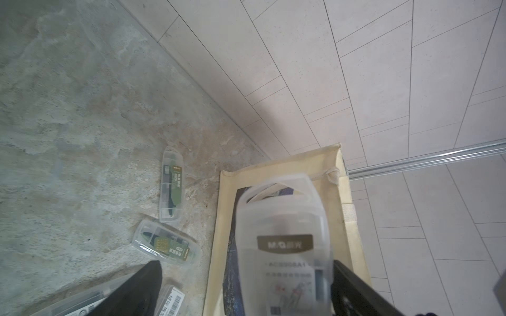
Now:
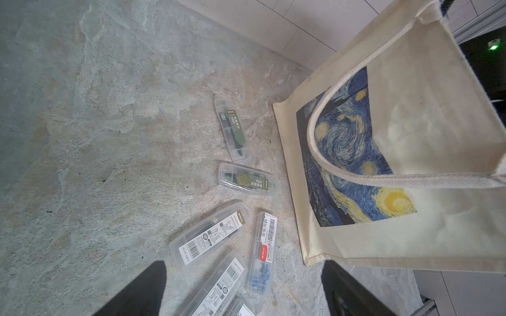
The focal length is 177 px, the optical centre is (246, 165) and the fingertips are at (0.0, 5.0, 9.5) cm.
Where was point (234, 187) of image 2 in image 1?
[148, 251]
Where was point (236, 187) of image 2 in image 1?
[150, 252]
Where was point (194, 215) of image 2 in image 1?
[82, 278]
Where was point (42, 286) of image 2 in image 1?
out of view
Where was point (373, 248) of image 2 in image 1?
out of view
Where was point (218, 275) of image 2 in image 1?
out of view
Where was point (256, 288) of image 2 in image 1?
out of view
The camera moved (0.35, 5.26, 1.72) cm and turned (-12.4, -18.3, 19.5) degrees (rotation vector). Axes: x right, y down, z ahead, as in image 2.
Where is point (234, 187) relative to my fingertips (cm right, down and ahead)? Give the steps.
In image 1: (148, 251)
Lens distortion: small, but non-square pixels can throw off triangulation
Depth ≈ 31.5 cm
Right of the camera ≈ -2.0 cm
Down from the camera ≈ 3.6 cm
From the fingertips = (right, down, depth) - fingertips = (-2.0, 3.6, 31.5) - (0.0, 5.0, 9.5) = (-2.0, -1.4, 22.0) cm
Is that point where the fingertips would close? no
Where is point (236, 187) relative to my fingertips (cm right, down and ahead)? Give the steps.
In image 1: (150, 252)
Lens distortion: small, but non-square pixels can throw off triangulation
Depth ≈ 31.6 cm
Right of the camera ≈ -1.7 cm
Down from the camera ≈ 3.7 cm
From the fingertips = (right, down, depth) - fingertips = (-1.7, 3.7, 31.6) - (0.0, 5.0, 9.5) = (-1.7, -1.3, 22.1) cm
Is that point where the fingertips would close? no
